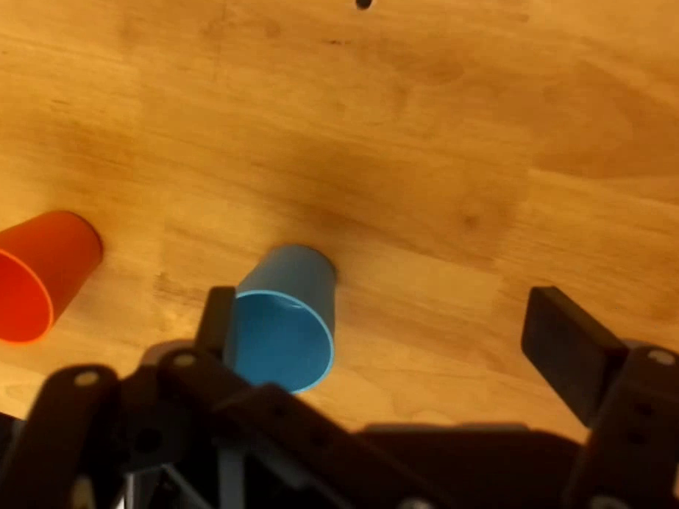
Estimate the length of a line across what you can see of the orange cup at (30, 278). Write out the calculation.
Real size ≈ 7.3 cm
Edge pixels: (9, 228), (51, 326)
Apparent size = sqrt((51 - 9)^2 + (326 - 228)^2) = 107 px
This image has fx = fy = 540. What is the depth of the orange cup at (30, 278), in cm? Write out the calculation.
Distance from the camera = focal length * real size / apparent size = 540 * 7.3 / 107 = 36.8 cm
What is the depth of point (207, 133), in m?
0.364
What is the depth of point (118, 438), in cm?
10.8
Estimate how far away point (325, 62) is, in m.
0.326
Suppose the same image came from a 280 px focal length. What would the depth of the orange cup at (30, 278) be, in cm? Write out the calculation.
Distance from the camera = focal length * real size / apparent size = 280 * 7.3 / 107 = 19.1 cm
